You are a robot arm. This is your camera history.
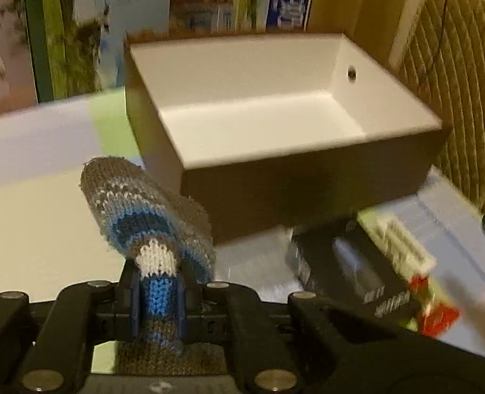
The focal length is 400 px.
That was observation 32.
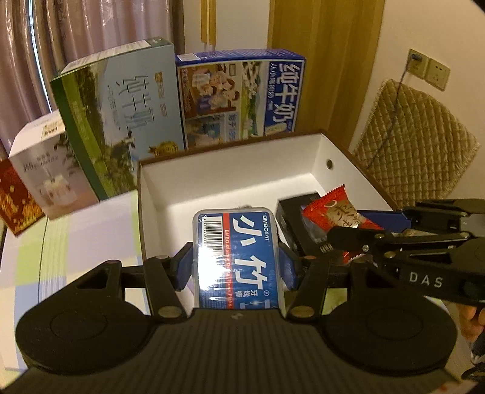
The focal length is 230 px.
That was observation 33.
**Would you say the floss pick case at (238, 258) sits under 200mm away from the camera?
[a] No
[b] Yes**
b

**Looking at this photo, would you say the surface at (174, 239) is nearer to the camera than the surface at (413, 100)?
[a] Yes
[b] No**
a

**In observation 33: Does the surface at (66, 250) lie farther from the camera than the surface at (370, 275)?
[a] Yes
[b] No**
a

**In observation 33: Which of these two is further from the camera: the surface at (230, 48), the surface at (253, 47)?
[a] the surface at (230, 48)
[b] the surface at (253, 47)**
a

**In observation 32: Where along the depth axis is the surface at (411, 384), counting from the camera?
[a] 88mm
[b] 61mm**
b

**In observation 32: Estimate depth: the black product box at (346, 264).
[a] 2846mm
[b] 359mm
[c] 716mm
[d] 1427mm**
b

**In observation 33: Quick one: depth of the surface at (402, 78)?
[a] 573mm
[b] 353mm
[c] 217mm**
a

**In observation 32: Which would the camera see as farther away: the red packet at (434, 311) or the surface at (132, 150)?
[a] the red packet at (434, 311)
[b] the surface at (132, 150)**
b

